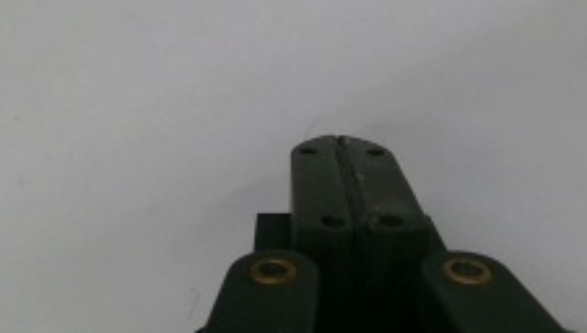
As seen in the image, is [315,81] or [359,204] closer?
[359,204]

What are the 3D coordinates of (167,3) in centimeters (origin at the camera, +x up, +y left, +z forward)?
(4.6, 3.6, 16.3)

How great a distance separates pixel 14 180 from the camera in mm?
157

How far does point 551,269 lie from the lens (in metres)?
0.108

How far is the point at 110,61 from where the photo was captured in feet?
0.530

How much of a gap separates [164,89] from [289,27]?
3.7cm

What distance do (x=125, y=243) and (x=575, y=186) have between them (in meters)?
0.103

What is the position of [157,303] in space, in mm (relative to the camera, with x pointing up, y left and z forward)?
(-32, 32, 131)

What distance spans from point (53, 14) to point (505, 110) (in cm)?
13.6

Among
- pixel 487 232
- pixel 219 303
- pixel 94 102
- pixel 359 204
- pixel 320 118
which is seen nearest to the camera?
pixel 219 303

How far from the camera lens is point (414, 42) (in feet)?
0.441

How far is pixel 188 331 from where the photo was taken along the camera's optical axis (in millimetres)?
126

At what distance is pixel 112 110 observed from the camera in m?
0.155

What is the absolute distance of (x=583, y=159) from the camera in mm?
113

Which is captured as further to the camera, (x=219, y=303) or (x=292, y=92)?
(x=292, y=92)

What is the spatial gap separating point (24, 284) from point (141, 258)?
0.034 meters

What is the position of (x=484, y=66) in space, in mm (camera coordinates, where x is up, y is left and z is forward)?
(22, -43, 127)

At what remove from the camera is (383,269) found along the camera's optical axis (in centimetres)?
7.9

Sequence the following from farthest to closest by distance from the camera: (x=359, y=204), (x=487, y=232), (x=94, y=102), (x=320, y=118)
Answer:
1. (x=94, y=102)
2. (x=320, y=118)
3. (x=487, y=232)
4. (x=359, y=204)

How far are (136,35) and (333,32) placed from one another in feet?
0.192

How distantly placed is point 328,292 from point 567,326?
0.053 metres

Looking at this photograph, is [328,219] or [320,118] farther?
[320,118]

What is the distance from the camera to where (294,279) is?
72 millimetres
